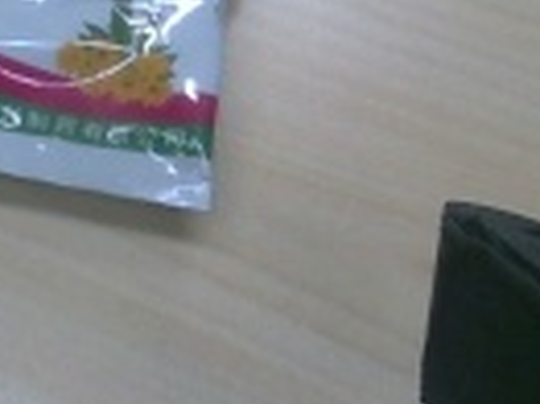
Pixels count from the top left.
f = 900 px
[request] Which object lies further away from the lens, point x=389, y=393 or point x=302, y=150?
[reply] Point x=302, y=150 is the more distant one.
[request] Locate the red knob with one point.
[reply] I'd need a view that shows the red knob, and this one doesn't.
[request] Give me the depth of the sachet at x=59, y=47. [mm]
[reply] Maybe 167 mm.
